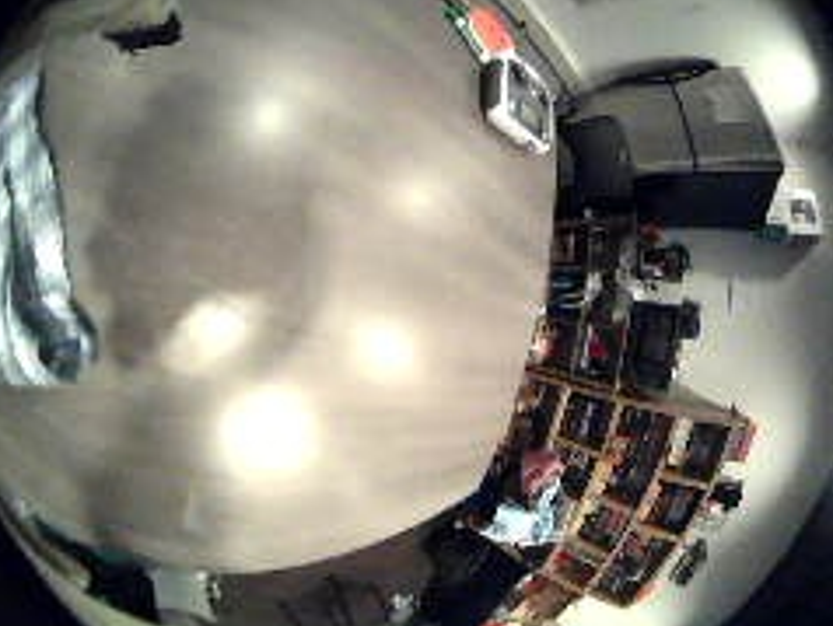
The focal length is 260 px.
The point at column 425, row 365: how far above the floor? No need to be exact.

0 millimetres

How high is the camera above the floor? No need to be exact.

255 millimetres

